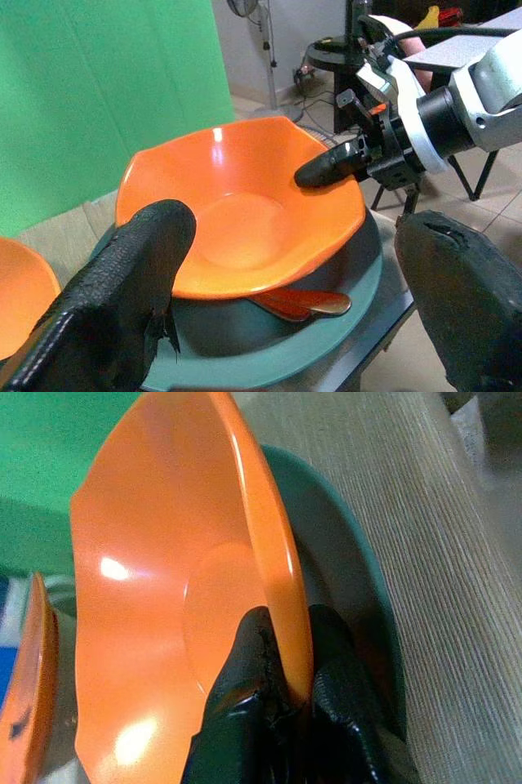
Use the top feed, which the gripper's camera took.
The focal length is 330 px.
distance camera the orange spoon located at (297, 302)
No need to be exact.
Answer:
Estimated at 23 centimetres.
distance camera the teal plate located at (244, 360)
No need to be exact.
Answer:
Estimated at 21 centimetres.
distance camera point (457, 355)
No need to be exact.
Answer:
Estimated at 7 centimetres.
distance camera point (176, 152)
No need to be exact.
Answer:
Estimated at 33 centimetres.
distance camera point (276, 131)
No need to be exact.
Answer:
Estimated at 34 centimetres.
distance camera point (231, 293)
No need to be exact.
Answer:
Estimated at 19 centimetres.
